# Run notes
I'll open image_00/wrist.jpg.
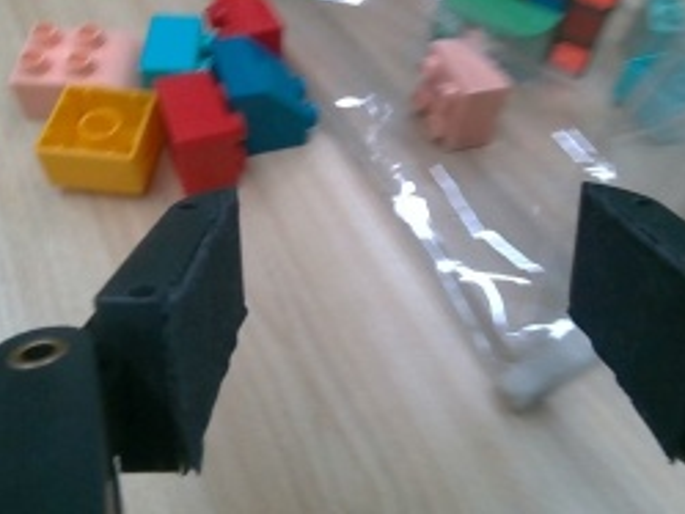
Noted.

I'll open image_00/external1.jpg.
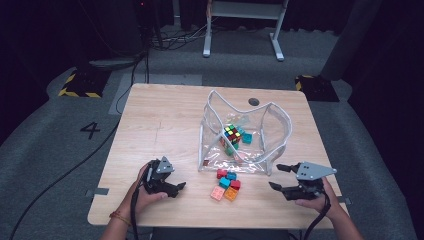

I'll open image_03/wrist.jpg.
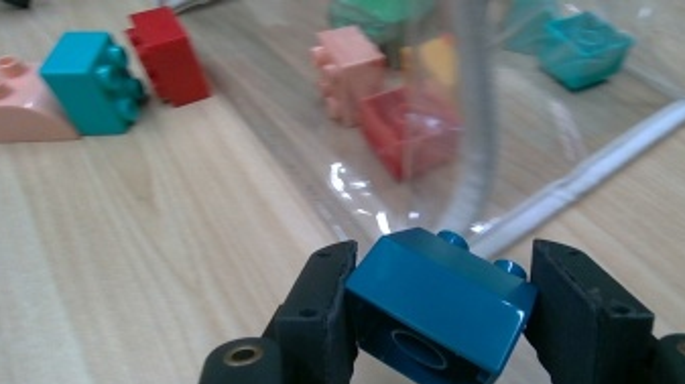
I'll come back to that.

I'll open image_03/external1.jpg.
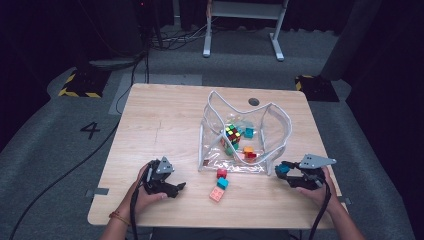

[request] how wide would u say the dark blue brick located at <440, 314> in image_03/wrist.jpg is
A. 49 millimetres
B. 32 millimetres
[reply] B. 32 millimetres
